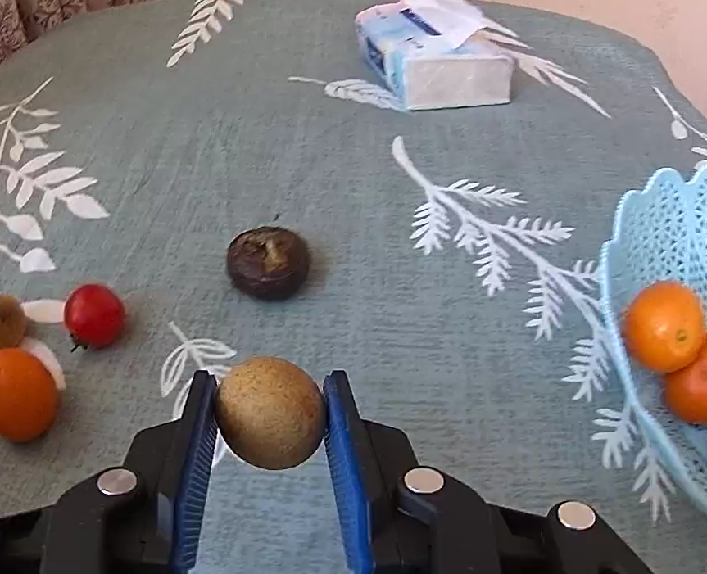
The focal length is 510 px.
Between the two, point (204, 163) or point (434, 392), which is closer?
point (434, 392)

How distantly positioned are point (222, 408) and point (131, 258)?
17.2cm

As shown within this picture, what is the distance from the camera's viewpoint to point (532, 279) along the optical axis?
0.245 m

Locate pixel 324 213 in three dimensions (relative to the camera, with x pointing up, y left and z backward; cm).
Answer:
(4.1, 1.6, -27.7)

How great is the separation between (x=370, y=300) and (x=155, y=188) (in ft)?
0.520

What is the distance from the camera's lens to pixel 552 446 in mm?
184

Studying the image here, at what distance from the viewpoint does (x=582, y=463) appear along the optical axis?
17.8 cm

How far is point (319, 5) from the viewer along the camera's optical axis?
480mm

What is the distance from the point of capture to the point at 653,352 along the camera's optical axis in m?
0.165

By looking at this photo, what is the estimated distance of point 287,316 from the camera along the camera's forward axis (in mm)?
227

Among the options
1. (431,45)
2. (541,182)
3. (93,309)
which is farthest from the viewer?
(431,45)

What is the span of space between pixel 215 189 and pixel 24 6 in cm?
54.3

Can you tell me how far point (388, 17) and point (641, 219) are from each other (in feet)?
0.923

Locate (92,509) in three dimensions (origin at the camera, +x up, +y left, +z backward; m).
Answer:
(-0.035, 0.038, -0.064)

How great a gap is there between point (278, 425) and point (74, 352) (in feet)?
0.492

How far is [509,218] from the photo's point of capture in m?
0.277

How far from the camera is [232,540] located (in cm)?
15.5

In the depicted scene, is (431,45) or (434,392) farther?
(431,45)

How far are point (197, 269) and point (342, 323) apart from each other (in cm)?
8.1

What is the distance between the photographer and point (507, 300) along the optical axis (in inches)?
9.26

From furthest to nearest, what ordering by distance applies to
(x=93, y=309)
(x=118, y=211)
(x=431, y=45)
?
(x=431, y=45) > (x=118, y=211) > (x=93, y=309)

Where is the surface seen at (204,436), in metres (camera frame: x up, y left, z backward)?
(-0.030, 0.029, -0.095)

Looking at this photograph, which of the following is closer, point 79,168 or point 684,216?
point 684,216
